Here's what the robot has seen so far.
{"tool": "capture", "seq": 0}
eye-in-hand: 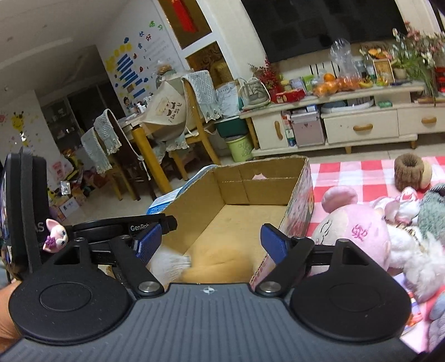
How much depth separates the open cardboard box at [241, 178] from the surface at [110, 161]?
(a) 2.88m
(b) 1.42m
b
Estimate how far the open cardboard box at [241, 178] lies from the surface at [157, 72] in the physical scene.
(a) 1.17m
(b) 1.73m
b
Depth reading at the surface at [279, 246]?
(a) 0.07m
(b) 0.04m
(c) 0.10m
c
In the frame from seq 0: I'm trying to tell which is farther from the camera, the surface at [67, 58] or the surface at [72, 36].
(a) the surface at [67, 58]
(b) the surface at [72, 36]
a
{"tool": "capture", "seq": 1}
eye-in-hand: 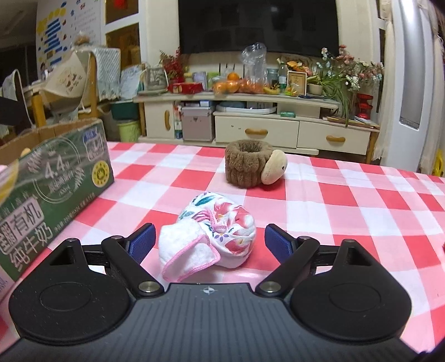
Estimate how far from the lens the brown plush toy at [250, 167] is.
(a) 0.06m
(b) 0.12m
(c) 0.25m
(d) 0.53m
c
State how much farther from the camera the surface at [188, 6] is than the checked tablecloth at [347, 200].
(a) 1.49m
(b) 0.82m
b
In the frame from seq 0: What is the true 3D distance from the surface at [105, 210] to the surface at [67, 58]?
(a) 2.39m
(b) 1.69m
a
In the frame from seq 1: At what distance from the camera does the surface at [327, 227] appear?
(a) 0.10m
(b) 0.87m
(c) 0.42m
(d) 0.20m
d
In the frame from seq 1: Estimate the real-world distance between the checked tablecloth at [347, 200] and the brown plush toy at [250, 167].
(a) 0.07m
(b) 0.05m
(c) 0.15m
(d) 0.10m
c
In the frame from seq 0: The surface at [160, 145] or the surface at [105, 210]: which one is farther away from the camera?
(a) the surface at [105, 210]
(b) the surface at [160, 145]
a
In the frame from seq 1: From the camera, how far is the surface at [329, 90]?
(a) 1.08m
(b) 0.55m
a
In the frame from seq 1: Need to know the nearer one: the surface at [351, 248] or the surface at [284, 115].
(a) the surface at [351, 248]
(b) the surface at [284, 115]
a
